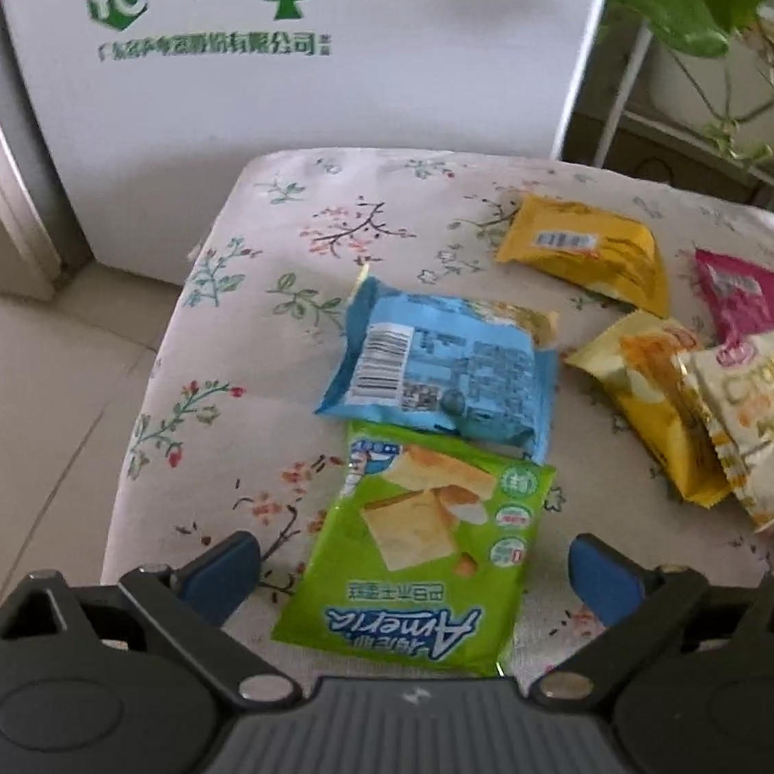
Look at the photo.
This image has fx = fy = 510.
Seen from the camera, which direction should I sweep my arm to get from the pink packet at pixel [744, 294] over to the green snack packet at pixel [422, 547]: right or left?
Left
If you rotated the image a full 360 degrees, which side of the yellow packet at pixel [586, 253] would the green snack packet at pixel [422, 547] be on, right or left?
Left
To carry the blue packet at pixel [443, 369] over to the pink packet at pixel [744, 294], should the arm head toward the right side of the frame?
Yes
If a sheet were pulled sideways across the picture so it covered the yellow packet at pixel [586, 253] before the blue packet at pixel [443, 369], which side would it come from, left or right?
Right
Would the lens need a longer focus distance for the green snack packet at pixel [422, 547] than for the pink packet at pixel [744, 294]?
No
